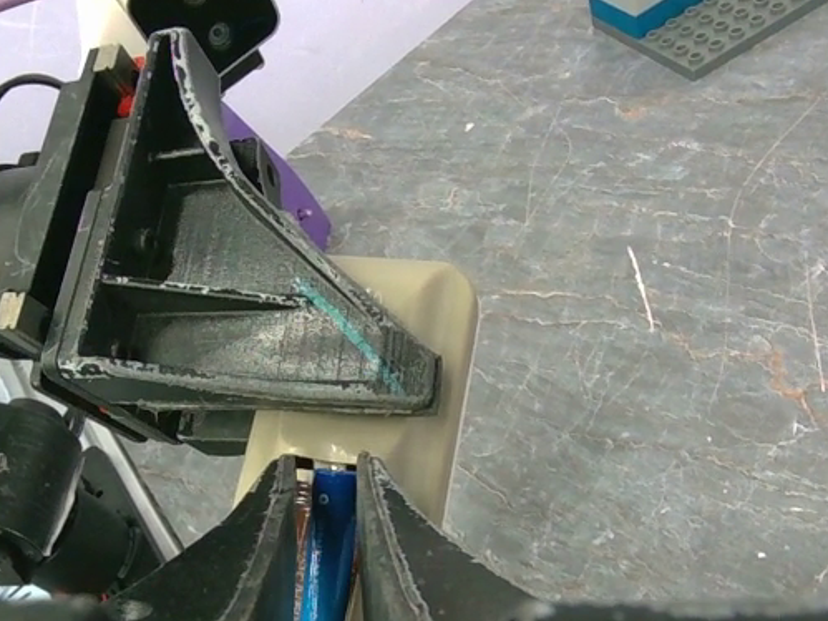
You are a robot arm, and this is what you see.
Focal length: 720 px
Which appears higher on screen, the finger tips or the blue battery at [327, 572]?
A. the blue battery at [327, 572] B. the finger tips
B

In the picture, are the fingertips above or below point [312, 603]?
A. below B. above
B

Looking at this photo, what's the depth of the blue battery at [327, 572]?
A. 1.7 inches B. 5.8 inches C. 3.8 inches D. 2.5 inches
B

